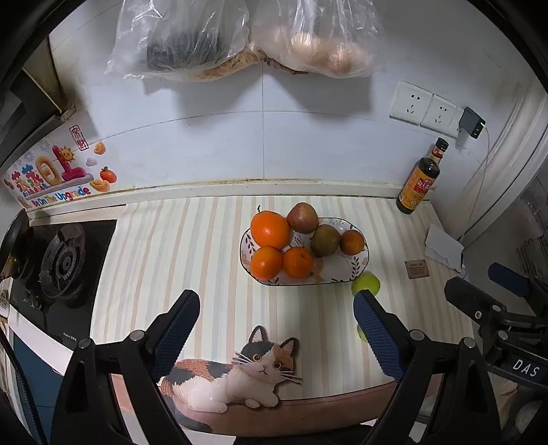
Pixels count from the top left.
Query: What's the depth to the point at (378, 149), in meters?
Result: I'd say 0.441 meters.
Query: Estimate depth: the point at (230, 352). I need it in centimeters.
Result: I'd estimate 35.3 centimeters.
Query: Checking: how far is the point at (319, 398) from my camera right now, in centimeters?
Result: 30.3 centimeters.
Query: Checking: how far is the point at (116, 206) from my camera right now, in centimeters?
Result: The depth is 53.8 centimeters.
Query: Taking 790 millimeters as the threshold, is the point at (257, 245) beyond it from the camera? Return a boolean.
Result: False
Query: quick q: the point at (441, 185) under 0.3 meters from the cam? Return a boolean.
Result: False
